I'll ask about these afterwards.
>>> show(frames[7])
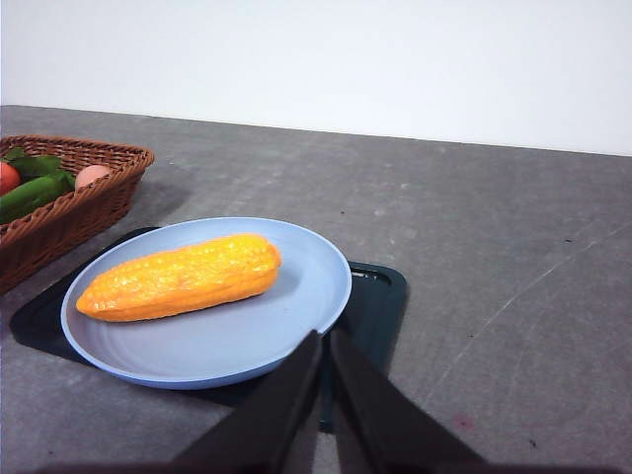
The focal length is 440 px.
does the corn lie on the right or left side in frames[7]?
Left.

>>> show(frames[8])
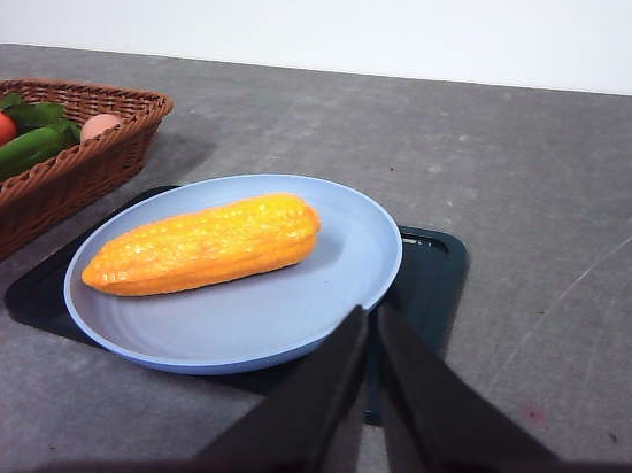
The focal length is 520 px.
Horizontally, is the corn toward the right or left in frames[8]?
Left.

